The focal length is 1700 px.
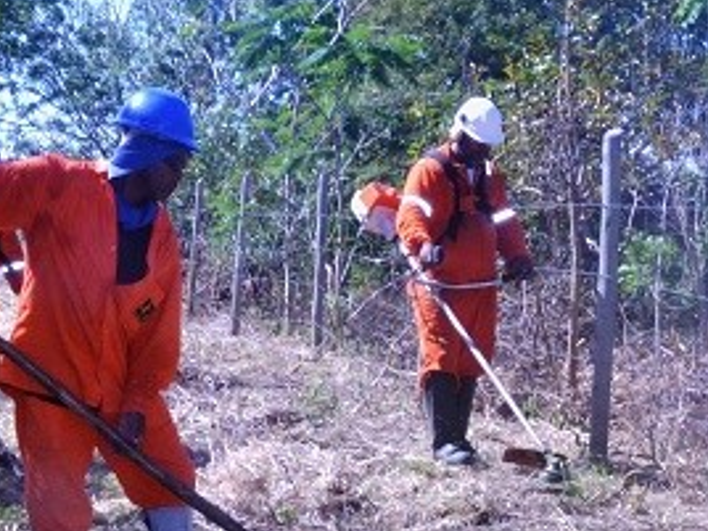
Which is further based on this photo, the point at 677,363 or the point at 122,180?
the point at 677,363

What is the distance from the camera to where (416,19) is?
787 inches

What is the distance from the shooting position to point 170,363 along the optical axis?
17.5 ft

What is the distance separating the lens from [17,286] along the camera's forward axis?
24.7ft

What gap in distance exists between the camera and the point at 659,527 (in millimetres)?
6505

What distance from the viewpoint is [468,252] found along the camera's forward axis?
7809 millimetres

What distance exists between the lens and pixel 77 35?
22224mm

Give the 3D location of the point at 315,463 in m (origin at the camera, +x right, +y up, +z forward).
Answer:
(-0.16, -0.86, 7.42)

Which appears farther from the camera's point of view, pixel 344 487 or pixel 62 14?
pixel 62 14

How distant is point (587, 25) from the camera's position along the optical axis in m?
13.4

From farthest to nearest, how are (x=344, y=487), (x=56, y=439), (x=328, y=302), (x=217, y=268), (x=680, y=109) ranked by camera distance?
1. (x=217, y=268)
2. (x=328, y=302)
3. (x=680, y=109)
4. (x=344, y=487)
5. (x=56, y=439)

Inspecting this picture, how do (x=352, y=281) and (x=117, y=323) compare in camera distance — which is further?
(x=352, y=281)

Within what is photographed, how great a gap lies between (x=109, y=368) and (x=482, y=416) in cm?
450

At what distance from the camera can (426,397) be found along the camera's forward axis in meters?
7.87

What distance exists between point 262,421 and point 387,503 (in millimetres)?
2361

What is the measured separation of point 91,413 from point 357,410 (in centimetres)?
486

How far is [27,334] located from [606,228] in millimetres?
3235

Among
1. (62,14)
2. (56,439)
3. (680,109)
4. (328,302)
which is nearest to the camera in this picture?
(56,439)

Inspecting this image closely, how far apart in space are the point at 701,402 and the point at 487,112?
165 cm

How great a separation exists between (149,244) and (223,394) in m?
5.15

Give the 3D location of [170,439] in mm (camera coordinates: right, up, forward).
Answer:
(-570, -543, 5332)

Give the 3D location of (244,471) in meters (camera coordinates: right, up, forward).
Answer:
(-0.46, -0.86, 7.15)

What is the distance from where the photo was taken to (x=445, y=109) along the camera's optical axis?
14335 mm
